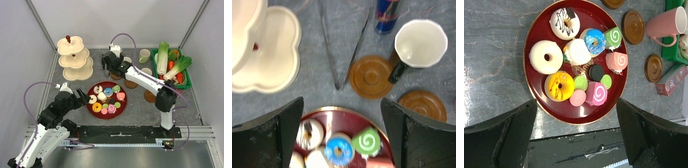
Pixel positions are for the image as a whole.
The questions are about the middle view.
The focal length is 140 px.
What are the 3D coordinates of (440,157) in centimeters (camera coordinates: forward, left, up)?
(6.3, -4.5, -3.4)

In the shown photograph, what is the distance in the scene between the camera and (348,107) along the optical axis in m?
0.346

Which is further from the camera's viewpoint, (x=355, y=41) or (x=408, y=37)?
(x=355, y=41)

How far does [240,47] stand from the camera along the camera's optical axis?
24.1 cm

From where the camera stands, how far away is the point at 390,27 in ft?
1.038

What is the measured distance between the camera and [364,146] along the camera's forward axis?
0.960 feet

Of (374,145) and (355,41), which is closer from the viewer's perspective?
(374,145)

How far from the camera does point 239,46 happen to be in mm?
242

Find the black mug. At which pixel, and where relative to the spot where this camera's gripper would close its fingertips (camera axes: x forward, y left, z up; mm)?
(421, 43), offset (82, -135, 87)

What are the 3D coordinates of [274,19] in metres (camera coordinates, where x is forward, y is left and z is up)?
(0.401, 0.203, 0.192)

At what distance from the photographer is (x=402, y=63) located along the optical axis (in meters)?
0.239

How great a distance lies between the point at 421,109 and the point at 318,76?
0.859 ft

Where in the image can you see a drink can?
[387, 15]

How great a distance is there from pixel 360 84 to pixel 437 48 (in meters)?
0.172

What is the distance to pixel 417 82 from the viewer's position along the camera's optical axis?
32.7 cm

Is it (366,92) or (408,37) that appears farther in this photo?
(366,92)

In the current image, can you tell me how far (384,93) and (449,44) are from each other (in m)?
0.196

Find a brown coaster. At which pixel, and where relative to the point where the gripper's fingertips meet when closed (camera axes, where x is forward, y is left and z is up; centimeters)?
(371, 76), offset (18.9, -7.1, 3.7)

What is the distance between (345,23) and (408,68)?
205 millimetres

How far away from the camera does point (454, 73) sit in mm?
317
